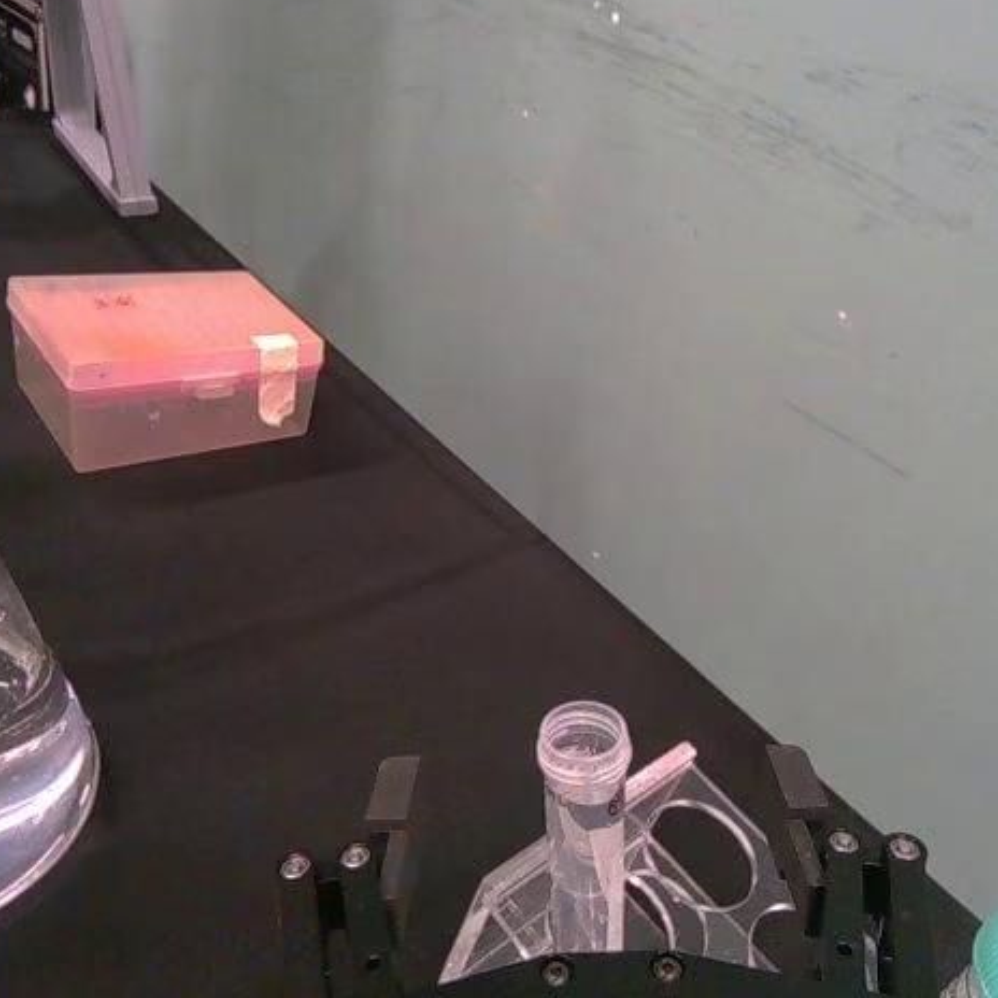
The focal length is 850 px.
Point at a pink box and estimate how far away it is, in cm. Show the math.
Pixel: (136, 364)
Endpoints: (18, 375), (321, 364)
Apparent span = √((321 - 18)² + (375 - 364)²) = 303 px
Actual span ≈ 13.4 cm
Depth = focal length × actual span / apparent span = 850 × 13.4 / 303 = 37.6 cm
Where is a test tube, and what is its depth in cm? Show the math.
Pixel: (586, 740)
Endpoints: (547, 827), (622, 827)
Apparent span = 622 - 547 = 75 px
Actual span ≈ 1.5 cm
Depth = focal length × actual span / apparent span = 850 × 1.5 / 75 = 17.0 cm
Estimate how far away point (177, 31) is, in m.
1.27
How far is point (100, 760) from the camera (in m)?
0.27
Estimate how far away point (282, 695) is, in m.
0.31
